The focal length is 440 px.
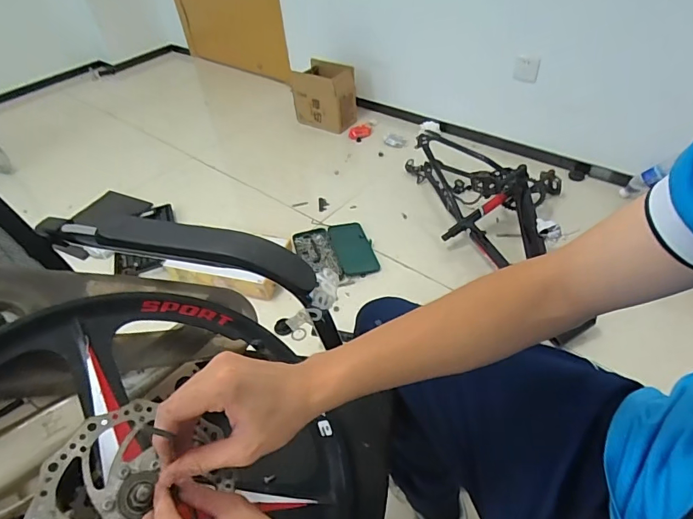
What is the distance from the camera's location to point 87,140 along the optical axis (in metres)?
1.925

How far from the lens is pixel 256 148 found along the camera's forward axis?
1.932m

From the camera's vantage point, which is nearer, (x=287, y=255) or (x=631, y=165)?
(x=287, y=255)

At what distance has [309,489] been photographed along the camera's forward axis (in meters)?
0.461

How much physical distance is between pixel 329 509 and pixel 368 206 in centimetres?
122.7

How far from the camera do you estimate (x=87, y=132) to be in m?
2.004

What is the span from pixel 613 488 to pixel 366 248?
107.3 cm

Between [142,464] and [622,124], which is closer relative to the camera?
[142,464]

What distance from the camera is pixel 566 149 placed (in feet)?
6.483

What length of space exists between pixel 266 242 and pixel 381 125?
5.292 ft

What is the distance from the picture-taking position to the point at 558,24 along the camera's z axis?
56.60 inches

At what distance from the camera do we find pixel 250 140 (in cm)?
197.1

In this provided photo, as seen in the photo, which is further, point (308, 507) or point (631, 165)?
point (631, 165)

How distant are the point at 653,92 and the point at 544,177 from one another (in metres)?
0.717

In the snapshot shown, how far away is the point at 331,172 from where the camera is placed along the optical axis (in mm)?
1787

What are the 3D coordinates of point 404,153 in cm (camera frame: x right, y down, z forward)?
(24.5, -44.8, 183.4)

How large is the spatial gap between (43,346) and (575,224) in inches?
61.29

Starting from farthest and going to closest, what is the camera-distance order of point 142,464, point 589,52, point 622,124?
point 622,124 > point 589,52 > point 142,464

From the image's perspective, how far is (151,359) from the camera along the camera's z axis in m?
0.505

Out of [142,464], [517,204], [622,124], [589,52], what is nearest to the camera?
[142,464]

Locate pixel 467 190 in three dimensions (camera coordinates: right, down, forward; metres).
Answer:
(0.441, -0.253, 1.594)

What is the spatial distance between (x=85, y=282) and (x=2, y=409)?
5.92 inches

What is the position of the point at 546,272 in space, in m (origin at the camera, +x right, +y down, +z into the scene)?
(0.163, 0.010, 0.356)
